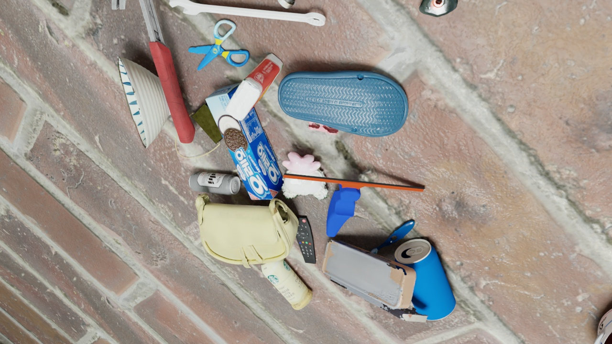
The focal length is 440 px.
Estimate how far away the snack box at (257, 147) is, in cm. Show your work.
Opposite edges: (222, 87), (272, 198)
True size ~ 23.2 cm
Size in the image = sqrt((272 - 222)**2 + (198 - 87)**2) = 122 px
Depth = focal length * true size / size in the image = 440 * 23.2 / 122 = 83.7 cm
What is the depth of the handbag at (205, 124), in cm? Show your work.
Opposite edges: (175, 150), (219, 128)
True size ~ 10.0 cm
Size in the image = sqrt((219 - 175)**2 + (150 - 128)**2) = 49 px
Depth = focal length * true size / size in the image = 440 * 10.0 / 49 = 89.8 cm
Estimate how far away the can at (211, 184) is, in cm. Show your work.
Opposite edges: (188, 180), (240, 185)
True size ~ 11.2 cm
Size in the image = sqrt((240 - 188)**2 + (185 - 180)**2) = 52 px
Depth = focal length * true size / size in the image = 440 * 11.2 / 52 = 94.8 cm
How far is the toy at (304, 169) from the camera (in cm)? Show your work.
Opposite edges: (293, 151), (293, 198)
True size ~ 8.8 cm
Size in the image = 198 - 151 = 47 px
Depth = focal length * true size / size in the image = 440 * 8.8 / 47 = 82.4 cm
